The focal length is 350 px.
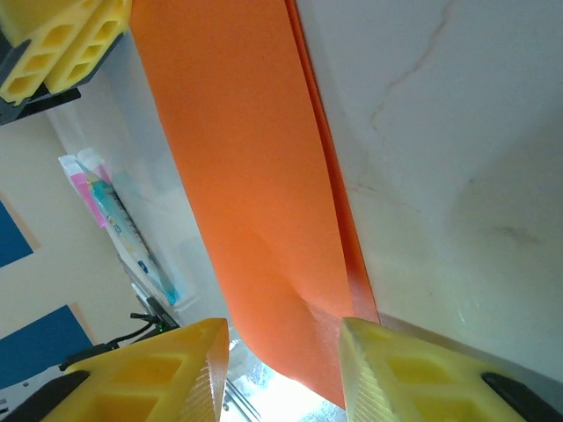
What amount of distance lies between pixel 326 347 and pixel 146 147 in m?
0.15

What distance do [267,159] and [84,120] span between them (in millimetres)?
289

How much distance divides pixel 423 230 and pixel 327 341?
0.07m

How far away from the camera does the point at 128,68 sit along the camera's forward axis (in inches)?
6.47

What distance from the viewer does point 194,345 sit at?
0.07 metres

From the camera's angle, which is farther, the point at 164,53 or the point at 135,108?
the point at 135,108

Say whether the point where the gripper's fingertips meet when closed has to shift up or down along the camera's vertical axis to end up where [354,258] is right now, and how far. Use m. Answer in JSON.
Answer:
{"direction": "up", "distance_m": 0.021}

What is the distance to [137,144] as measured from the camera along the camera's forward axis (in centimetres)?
21.2

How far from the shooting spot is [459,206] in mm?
61

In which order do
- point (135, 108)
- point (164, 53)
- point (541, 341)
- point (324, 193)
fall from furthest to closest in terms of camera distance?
point (135, 108) → point (164, 53) → point (324, 193) → point (541, 341)

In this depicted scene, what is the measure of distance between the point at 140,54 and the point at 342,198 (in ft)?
0.36

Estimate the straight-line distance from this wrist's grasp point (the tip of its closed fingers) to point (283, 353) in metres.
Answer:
0.07

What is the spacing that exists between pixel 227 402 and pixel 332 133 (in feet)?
1.21

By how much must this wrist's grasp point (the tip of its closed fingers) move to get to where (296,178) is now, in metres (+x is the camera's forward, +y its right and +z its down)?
(0.002, 0.003, -0.043)

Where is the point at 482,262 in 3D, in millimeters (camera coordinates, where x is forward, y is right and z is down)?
(63, 37, 9)

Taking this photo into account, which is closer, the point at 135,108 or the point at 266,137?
the point at 266,137

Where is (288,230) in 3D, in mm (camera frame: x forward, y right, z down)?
(110, 3, 6)

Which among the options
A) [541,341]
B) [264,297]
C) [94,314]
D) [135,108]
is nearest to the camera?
[541,341]

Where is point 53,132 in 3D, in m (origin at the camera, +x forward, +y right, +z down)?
(0.617, -0.408, -0.142)

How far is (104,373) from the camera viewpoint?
0.06 m

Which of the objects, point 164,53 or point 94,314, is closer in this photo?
point 164,53

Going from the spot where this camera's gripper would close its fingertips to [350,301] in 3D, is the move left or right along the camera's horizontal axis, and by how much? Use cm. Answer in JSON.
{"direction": "right", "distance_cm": 1.9}

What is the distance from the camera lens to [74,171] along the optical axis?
1.541 ft

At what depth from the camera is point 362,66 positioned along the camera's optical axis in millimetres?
64

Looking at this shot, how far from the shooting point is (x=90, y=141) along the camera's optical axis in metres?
0.35

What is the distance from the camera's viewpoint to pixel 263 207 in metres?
0.12

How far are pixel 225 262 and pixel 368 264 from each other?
0.295ft
